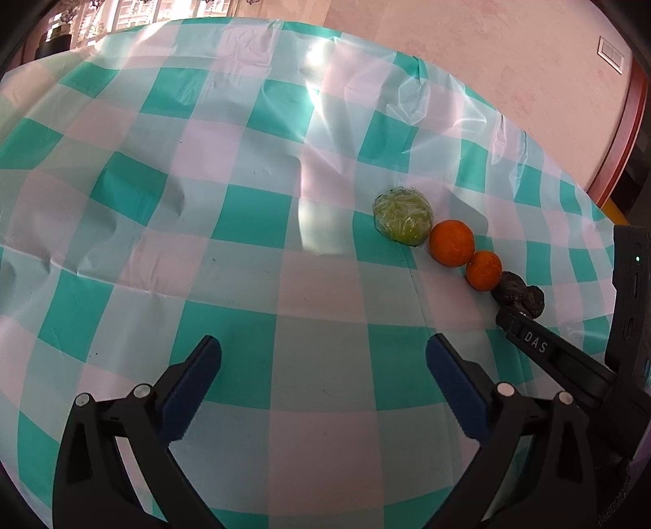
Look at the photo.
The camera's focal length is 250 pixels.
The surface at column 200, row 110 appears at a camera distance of 17.6 centimetres.
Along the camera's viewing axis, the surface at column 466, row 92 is 19.5 centimetres out.
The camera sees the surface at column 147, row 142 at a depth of 16.0 centimetres.
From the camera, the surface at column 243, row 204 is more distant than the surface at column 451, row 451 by 8.9 centimetres.
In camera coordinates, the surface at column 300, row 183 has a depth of 21.2 centimetres.
